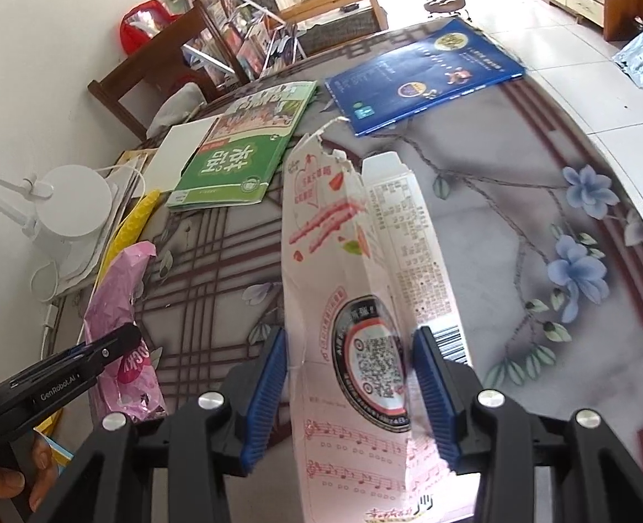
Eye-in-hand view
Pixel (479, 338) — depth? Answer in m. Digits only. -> 0.227
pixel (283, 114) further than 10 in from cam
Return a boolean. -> True
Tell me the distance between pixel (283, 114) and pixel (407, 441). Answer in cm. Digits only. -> 47.8
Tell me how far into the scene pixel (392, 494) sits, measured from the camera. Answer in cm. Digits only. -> 10.3
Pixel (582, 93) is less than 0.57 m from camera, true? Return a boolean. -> False
